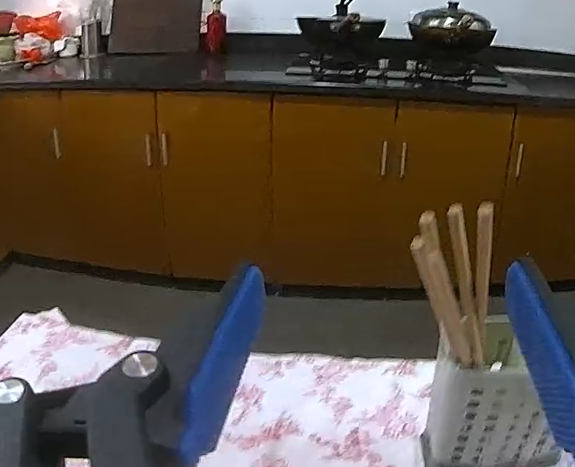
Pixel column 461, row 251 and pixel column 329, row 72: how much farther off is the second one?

Just about 123 centimeters.

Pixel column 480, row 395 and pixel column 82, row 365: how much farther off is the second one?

Just about 19 centimeters.

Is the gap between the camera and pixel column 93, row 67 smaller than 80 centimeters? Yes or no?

no

